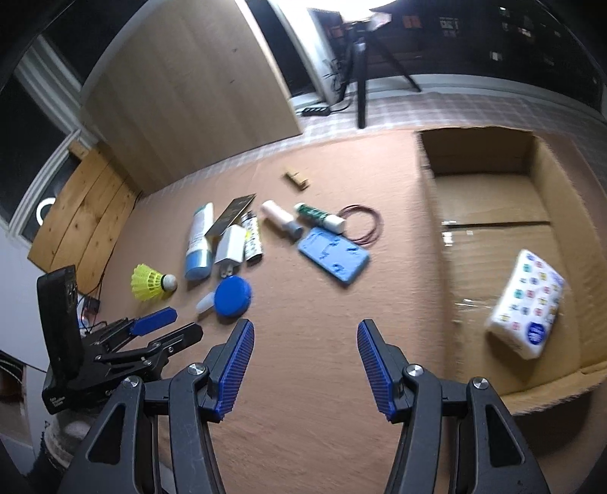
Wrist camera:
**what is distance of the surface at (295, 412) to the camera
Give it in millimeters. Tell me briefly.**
The camera sees the surface at (295, 412) at a depth of 183 millimeters.

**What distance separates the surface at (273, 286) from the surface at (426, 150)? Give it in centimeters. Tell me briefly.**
As the crow flies, the surface at (273, 286) to the surface at (426, 150) is 22.8 centimeters.

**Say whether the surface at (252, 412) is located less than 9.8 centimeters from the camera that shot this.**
No.

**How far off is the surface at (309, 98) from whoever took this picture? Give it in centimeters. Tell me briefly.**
The surface at (309, 98) has a depth from the camera of 43.1 centimeters.

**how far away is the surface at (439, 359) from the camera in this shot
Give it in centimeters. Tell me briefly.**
The z-distance from the camera to the surface at (439, 359) is 15.8 centimeters.

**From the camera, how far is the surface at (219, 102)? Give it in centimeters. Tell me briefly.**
The camera sees the surface at (219, 102) at a depth of 35.1 centimeters.

